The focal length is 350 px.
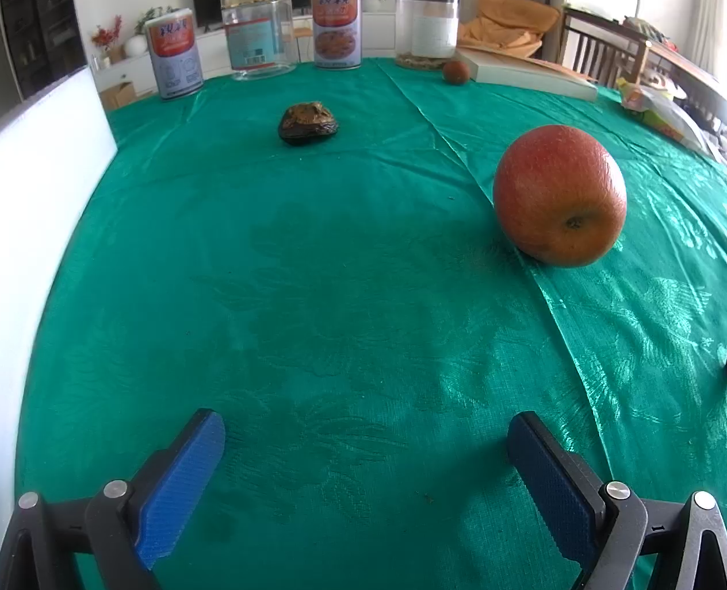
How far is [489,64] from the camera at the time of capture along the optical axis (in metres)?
0.361

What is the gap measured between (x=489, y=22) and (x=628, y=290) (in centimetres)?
233.7

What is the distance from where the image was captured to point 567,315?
14.3 centimetres

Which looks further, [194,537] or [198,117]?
[198,117]

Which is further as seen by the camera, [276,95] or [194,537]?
[276,95]

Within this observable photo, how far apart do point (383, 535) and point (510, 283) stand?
12.0 centimetres

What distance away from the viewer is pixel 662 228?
194 mm

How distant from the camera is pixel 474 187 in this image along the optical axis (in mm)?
206

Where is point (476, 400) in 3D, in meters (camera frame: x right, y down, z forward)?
(0.041, 0.038, 0.119)

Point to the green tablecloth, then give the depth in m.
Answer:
[310,308], 0.147 m

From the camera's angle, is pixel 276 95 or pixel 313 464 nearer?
pixel 313 464

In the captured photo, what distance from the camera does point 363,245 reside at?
0.171m

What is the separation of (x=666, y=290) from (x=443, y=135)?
196 millimetres

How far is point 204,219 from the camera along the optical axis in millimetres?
189

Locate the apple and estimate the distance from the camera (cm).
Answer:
[561, 196], 12.6 cm

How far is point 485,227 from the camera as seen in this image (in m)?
0.181

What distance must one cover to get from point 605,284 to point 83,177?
0.365 metres

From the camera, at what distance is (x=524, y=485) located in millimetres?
98

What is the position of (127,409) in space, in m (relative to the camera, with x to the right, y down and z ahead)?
(-0.096, 0.045, 0.115)
